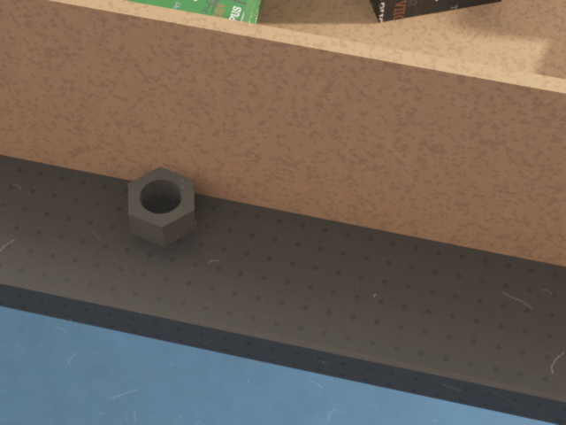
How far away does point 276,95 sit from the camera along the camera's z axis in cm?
49.0

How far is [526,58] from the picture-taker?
620 mm

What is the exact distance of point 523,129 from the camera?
0.472 metres

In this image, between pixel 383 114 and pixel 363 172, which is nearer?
pixel 383 114

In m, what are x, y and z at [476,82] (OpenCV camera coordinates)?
(0.079, -0.053, 0.456)

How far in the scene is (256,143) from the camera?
521 mm

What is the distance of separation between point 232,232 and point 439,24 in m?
0.184

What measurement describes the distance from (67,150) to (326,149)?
13.8 cm

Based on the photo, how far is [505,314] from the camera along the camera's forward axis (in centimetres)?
52.7

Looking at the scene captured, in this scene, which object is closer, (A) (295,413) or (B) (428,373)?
(B) (428,373)

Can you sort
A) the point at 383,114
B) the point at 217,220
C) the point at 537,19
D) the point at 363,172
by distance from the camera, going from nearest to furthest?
the point at 383,114, the point at 363,172, the point at 217,220, the point at 537,19

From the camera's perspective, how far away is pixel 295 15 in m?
0.636

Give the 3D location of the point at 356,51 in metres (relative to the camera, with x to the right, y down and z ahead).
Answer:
(0.031, -0.067, 0.460)

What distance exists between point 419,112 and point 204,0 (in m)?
0.131

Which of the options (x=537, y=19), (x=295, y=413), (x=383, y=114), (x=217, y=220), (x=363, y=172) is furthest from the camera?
(x=295, y=413)

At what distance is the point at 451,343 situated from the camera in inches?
20.37

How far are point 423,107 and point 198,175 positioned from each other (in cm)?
13.1

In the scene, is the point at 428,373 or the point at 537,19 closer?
the point at 428,373

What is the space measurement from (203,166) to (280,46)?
3.95 inches

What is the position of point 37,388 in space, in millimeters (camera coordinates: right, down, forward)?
(-293, 210, 1322)

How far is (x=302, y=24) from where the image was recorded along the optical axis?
0.632 m

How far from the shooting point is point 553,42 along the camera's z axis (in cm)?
62.7

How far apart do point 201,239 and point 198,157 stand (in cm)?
4.1
